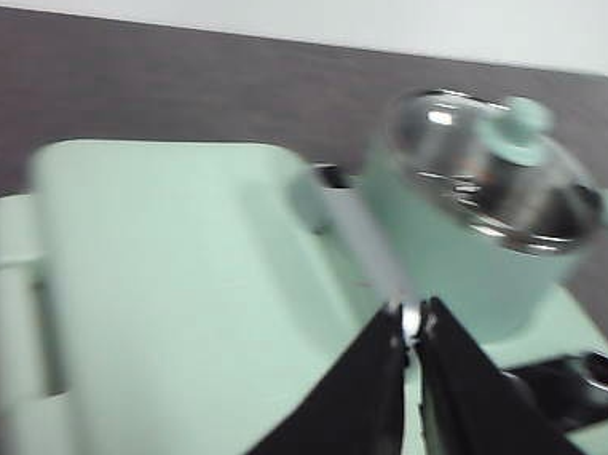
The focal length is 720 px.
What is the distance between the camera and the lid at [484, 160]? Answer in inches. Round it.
about 18 in
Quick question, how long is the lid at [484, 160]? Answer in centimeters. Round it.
about 15 cm
